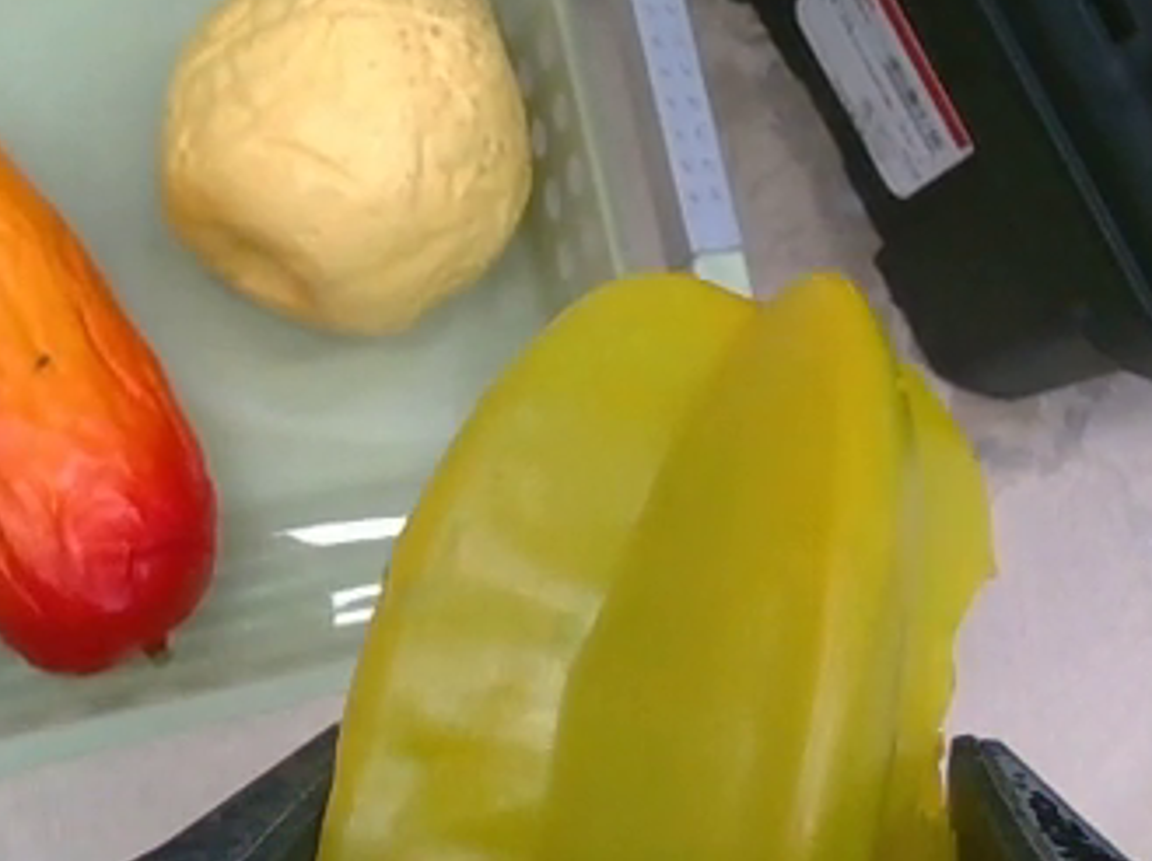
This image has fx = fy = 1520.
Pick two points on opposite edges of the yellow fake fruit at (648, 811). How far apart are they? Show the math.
True size ≈ 5.0 cm
Endpoints: (339, 783), (949, 840)
Size in pixels = √((949 - 339)² + (840 - 783)²) = 613 px
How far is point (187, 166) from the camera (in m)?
0.28
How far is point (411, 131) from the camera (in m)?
0.28
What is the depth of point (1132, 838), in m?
0.41
